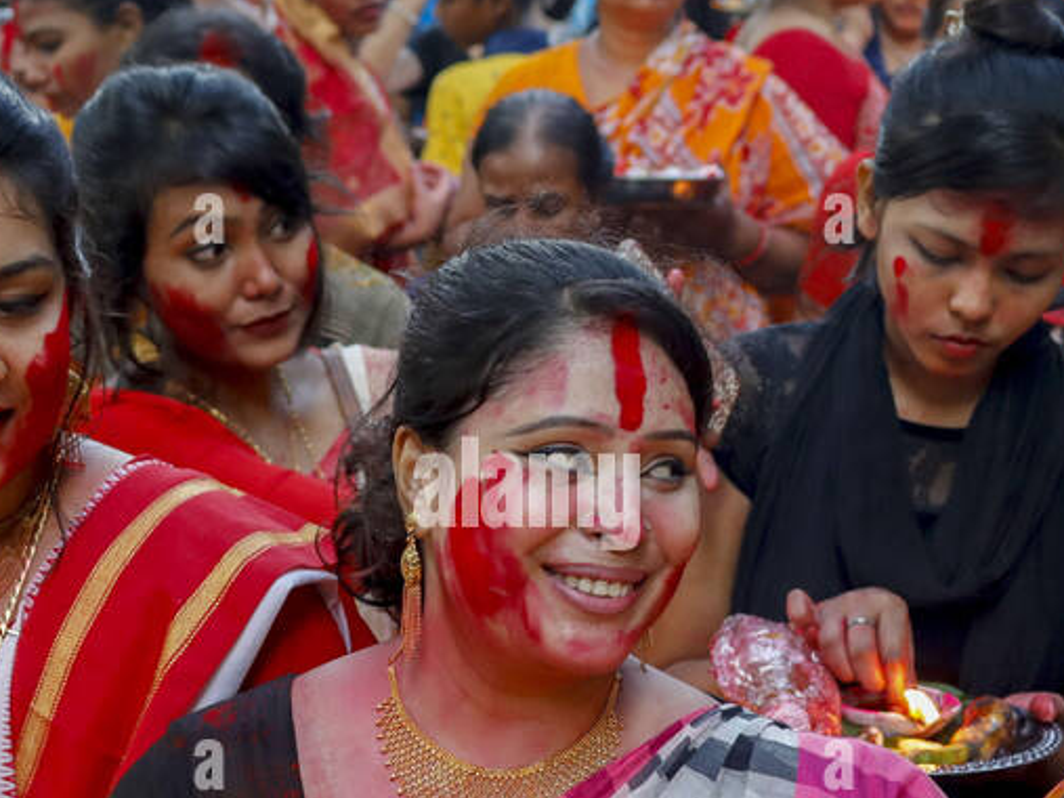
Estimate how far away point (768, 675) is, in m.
3.20
